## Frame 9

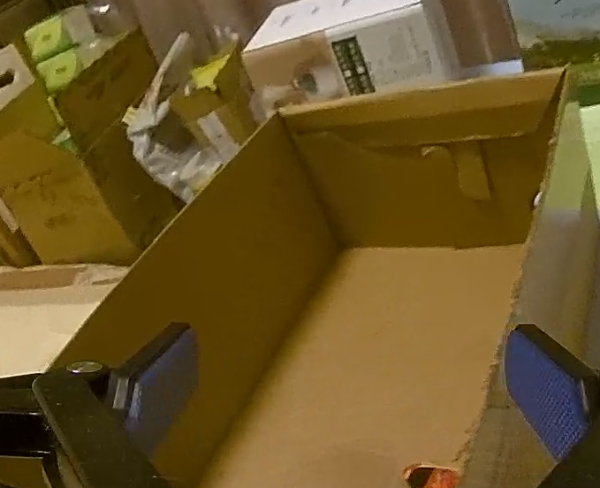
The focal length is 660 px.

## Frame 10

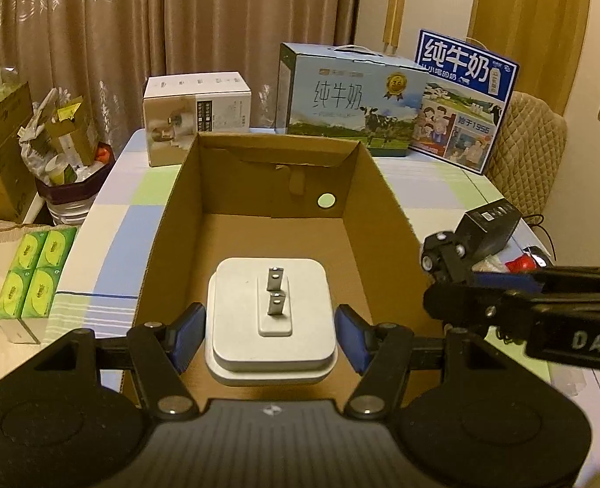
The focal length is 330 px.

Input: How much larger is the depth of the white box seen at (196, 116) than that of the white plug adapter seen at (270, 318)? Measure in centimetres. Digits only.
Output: 35.7
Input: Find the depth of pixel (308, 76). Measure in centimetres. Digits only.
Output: 50.2
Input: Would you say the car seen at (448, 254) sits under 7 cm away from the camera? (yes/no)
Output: No
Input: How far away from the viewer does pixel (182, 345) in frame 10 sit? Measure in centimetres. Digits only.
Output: 10.5
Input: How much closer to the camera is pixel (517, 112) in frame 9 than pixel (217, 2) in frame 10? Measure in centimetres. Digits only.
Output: 69.0
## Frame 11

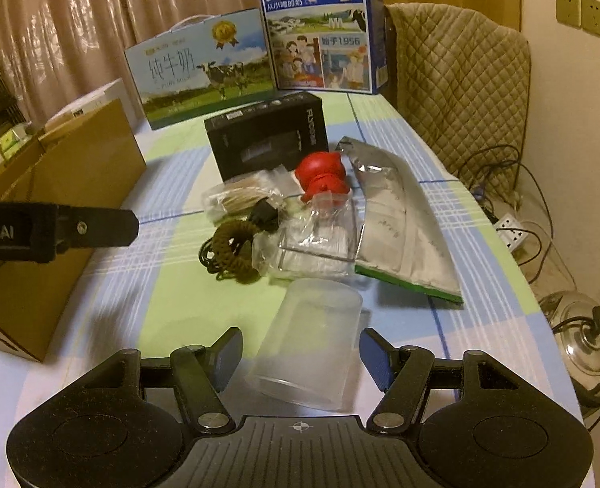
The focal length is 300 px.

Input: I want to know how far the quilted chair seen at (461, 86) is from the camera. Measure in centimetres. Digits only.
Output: 56.0
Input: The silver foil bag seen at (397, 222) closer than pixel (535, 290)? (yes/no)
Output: Yes
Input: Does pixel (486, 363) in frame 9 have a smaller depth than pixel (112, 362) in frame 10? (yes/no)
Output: No
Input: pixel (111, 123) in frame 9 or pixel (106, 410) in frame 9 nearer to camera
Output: pixel (106, 410) in frame 9
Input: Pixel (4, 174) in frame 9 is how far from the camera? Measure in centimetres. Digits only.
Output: 123.0
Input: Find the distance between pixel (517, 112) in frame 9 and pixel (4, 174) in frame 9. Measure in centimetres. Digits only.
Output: 112.3
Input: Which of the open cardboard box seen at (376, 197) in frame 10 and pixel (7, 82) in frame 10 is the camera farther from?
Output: pixel (7, 82) in frame 10
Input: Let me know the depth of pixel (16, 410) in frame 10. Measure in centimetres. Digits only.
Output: 4.2
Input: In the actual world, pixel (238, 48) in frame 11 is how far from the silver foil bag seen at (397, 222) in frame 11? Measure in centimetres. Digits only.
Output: 48.8
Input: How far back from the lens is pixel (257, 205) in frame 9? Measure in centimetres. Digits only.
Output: 44.2
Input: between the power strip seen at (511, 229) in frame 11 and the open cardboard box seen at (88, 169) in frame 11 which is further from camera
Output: power strip
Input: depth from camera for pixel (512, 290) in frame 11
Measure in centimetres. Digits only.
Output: 18.5
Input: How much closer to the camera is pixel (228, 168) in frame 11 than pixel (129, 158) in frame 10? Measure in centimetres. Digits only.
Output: 23.0
